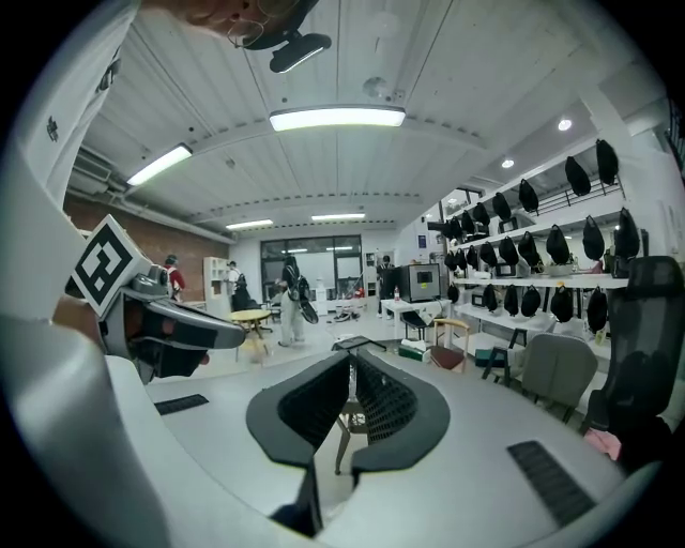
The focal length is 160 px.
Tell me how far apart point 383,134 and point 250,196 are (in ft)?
8.93

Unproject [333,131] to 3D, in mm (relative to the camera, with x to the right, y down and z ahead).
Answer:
(-223, -1700, 1591)

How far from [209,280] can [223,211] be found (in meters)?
1.96

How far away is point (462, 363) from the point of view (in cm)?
108.3

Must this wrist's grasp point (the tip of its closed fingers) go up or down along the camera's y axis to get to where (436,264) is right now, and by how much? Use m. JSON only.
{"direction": "up", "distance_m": 0.130}

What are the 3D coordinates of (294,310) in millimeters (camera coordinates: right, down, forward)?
(-970, 681, 2627)

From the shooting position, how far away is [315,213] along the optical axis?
4.09 metres

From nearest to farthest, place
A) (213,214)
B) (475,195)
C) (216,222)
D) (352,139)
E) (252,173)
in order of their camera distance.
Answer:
(352,139), (252,173), (213,214), (216,222), (475,195)

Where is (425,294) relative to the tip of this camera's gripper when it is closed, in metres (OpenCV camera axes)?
(0.919, 0.242, 1.781)

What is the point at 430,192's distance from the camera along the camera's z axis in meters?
3.09

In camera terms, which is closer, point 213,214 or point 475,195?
point 213,214

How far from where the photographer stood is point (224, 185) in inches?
88.60

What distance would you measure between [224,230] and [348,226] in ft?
12.68

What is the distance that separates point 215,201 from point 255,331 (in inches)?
114.27

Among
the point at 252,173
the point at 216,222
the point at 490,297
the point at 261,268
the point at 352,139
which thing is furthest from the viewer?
the point at 261,268

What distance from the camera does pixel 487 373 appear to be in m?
0.81

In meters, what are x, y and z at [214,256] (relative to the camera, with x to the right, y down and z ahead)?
(-4.062, -0.438, 3.934)

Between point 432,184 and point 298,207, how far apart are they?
9.236 feet

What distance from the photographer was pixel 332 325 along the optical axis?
3601 millimetres

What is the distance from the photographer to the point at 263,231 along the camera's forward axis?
468.6 cm

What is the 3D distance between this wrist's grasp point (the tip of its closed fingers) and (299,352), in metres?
2.62

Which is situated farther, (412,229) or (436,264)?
(412,229)

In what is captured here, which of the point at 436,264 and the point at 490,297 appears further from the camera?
the point at 436,264

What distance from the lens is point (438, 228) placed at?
5.37m

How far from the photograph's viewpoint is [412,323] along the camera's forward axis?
2.14 meters

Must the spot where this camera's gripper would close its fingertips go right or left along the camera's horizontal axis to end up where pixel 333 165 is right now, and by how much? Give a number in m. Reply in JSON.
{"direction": "left", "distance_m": 0.282}

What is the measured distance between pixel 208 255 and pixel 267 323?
2598 millimetres
